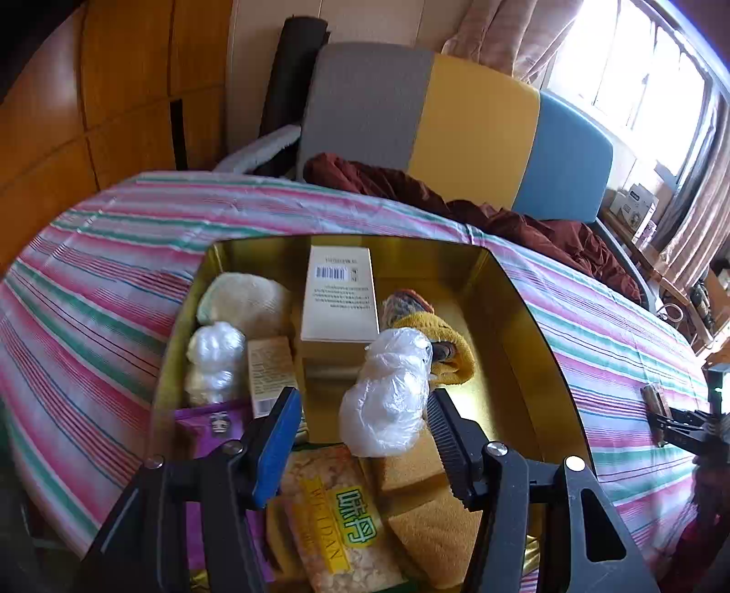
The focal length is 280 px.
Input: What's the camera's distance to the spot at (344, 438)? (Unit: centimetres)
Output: around 12.0 centimeters
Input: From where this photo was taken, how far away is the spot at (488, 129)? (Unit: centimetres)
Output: around 66.8 centimeters
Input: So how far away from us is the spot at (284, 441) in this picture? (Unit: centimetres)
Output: around 8.9 centimeters
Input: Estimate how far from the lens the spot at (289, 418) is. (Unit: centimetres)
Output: around 9.9 centimeters
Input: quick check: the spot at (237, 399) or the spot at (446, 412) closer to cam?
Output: the spot at (446, 412)
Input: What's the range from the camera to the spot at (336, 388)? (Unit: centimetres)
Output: around 19.7 centimeters
